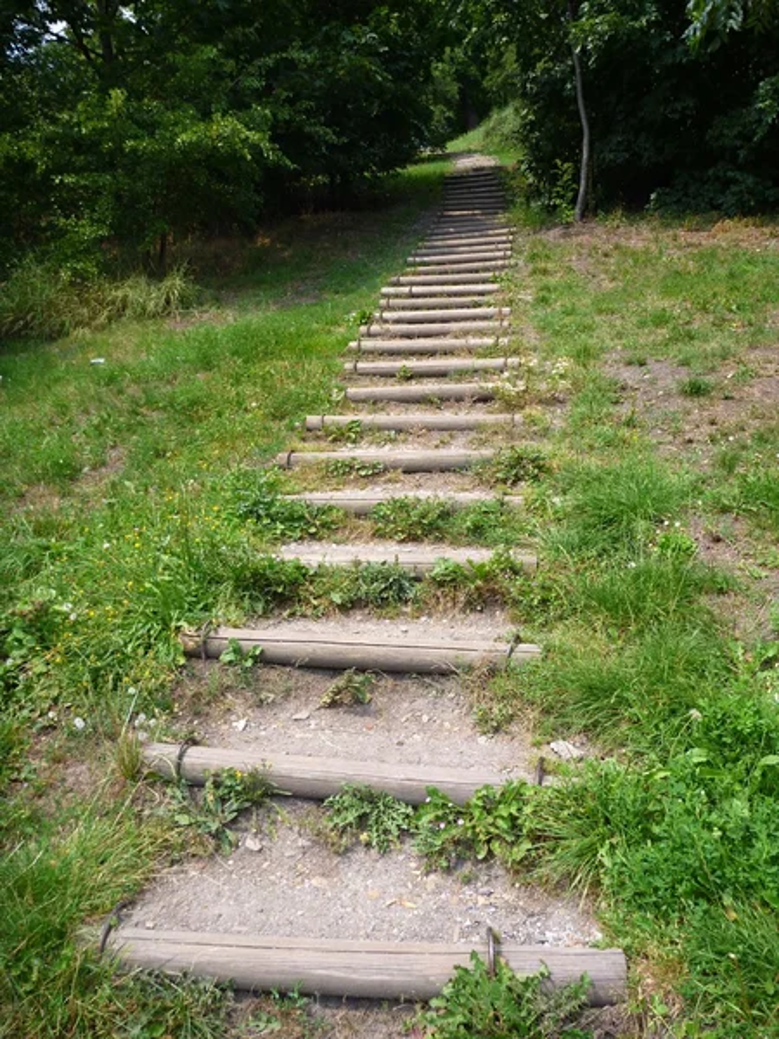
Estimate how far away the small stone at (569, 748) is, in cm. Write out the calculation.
Opposite edges: (552, 741), (579, 760)
Physical size ≈ 12.7 cm
Size in pixels = √((579 - 552)² + (760 - 741)²) = 33 px
Focal length ≈ 710 px
Depth = focal length · physical size / size in pixels = 710 · 12.7 / 33 = 273.2 cm
